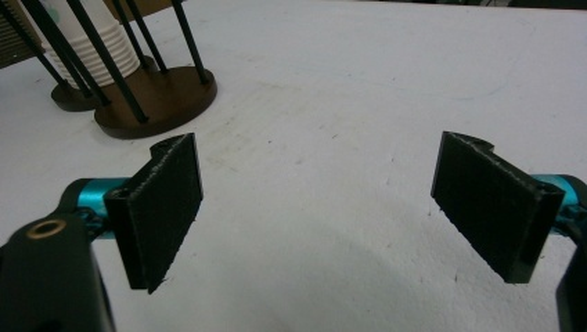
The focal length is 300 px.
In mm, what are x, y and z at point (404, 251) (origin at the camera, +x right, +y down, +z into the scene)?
(50, 38, 135)

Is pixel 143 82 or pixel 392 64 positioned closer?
pixel 392 64

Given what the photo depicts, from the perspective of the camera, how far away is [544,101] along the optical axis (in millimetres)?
198

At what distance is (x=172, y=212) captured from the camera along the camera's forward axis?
85mm

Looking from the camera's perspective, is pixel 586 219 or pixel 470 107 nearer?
pixel 586 219

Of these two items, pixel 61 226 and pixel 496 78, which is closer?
pixel 61 226

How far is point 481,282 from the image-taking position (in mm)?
120

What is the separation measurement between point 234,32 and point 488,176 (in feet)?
1.278

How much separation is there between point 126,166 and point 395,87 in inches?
8.25

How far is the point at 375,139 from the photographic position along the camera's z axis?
0.640 feet

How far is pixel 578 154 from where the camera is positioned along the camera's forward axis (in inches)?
6.34

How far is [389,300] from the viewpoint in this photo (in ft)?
0.394

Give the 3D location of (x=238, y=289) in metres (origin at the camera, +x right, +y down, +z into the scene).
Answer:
(-0.024, 0.055, 0.133)

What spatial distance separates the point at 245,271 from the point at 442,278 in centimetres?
8.5

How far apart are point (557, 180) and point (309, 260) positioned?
9.5 centimetres

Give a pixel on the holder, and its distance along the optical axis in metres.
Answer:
(155,97), 0.264 metres

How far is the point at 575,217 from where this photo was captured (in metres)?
0.069

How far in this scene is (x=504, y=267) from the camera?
0.244ft
